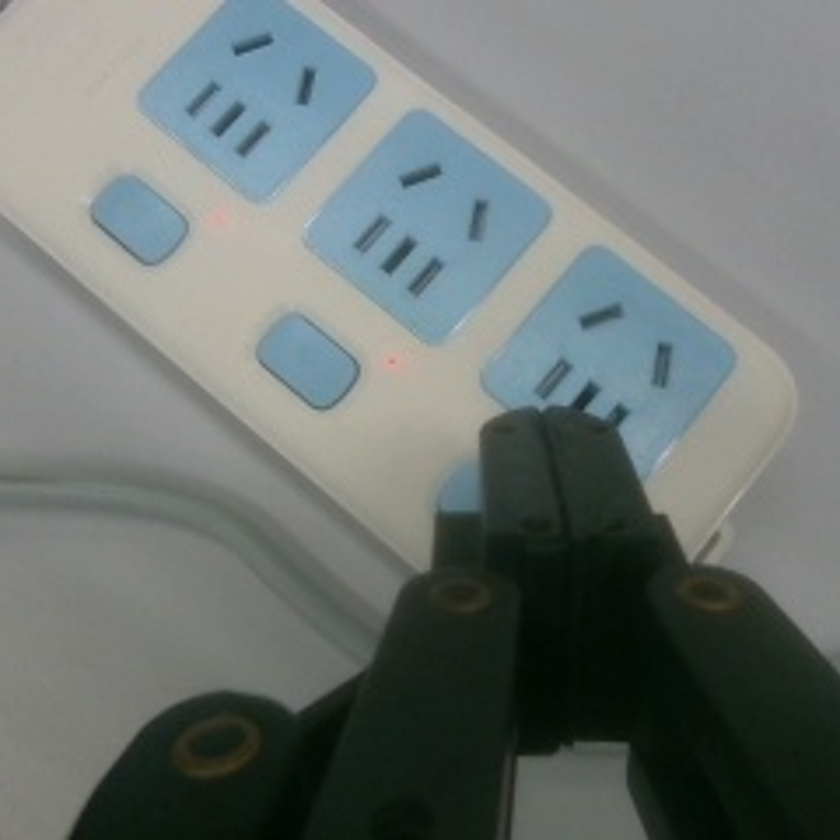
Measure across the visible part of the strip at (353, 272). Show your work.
Real size ≈ 7.1 cm
Endpoints: (240, 419), (474, 118)
Apparent size = √((474 − 240)² + (419 − 118)²) = 381 px
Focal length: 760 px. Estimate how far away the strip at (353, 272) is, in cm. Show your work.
Depth = focal length × real size ÷ apparent size = 760 × 7.1 ÷ 381 = 14.2 cm
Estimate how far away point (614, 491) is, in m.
0.090
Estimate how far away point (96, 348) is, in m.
0.167
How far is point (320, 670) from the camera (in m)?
0.158
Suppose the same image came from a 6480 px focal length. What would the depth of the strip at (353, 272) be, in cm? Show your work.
Depth = focal length × real size ÷ apparent size = 6480 × 7.1 ÷ 381 = 120.8 cm
